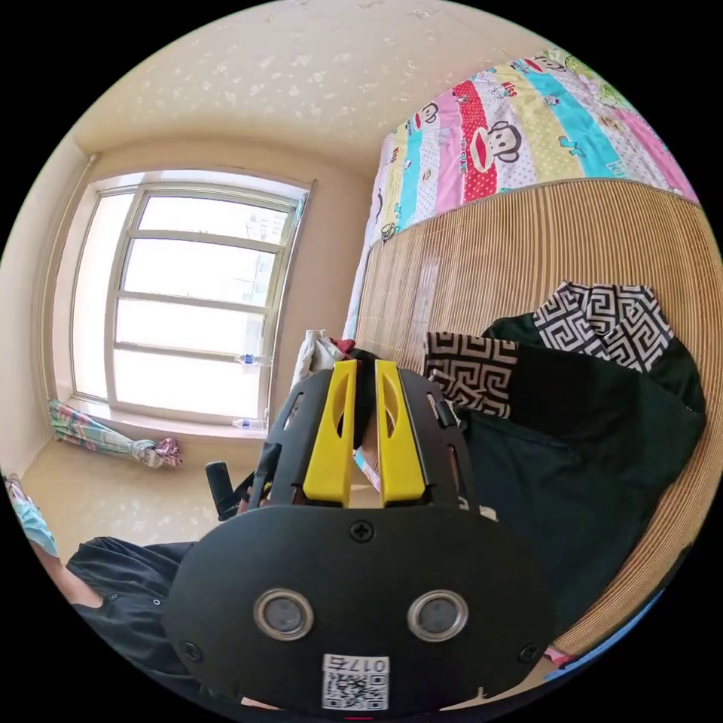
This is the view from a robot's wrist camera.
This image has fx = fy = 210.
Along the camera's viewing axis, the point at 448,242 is 495 mm out.
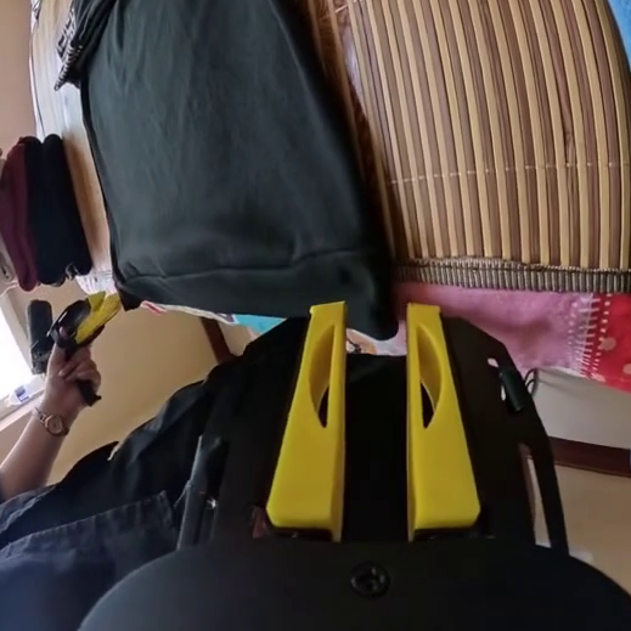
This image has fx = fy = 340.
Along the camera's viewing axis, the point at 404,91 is 141 mm out.
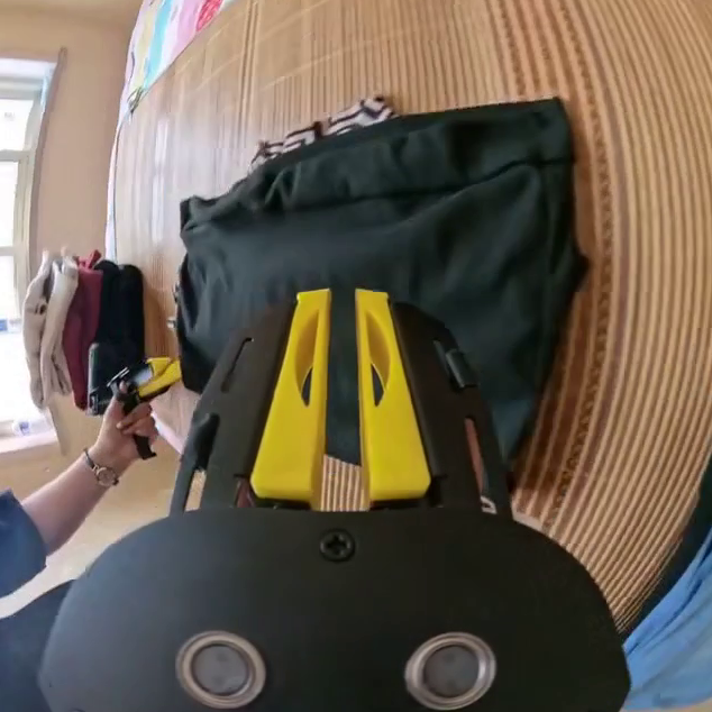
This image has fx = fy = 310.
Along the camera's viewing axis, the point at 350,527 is 53 mm out.
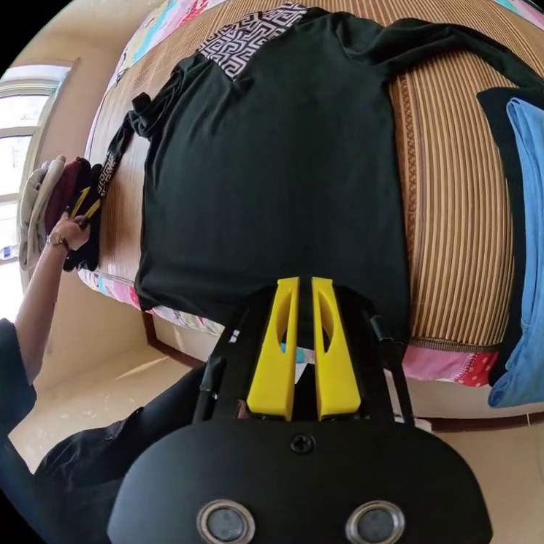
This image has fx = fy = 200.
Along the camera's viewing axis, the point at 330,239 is 236 mm out.
